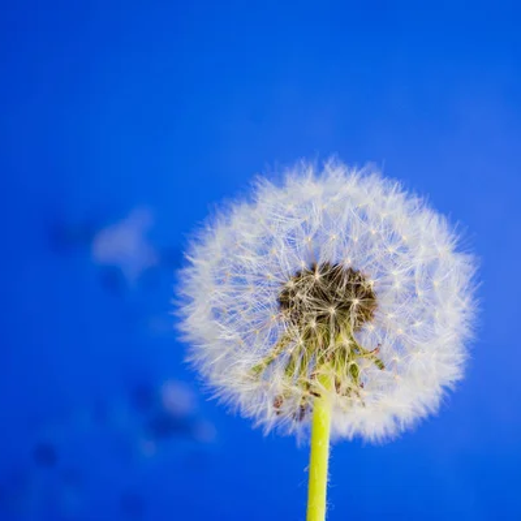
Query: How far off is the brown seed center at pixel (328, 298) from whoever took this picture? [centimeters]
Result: 16.4
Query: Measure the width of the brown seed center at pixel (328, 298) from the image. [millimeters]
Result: 14
